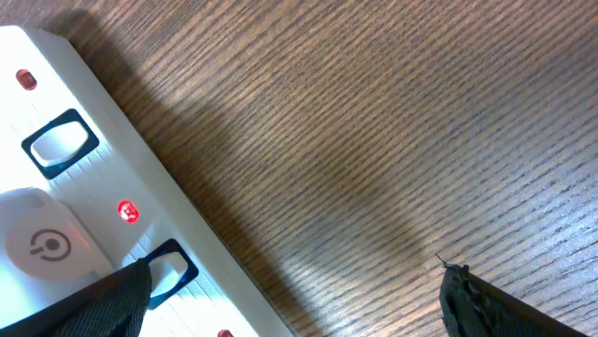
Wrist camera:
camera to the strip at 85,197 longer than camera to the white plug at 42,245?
Yes
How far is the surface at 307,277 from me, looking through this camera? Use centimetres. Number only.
11.5
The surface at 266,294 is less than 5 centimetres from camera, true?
No
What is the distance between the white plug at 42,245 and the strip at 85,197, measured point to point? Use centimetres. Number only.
2.5
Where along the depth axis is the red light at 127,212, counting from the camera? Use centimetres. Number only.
10.0
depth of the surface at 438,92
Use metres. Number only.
0.098
